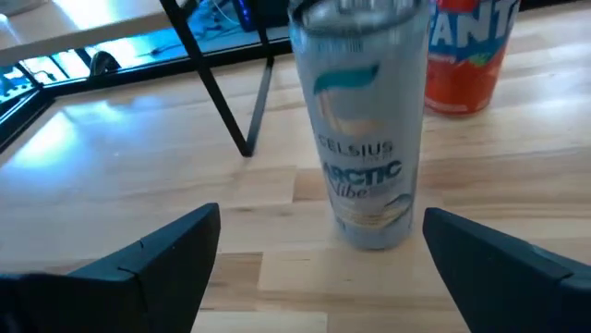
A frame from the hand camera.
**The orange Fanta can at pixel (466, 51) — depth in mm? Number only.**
232

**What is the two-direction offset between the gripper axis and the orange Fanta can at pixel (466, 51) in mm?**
right by 119 / up by 59

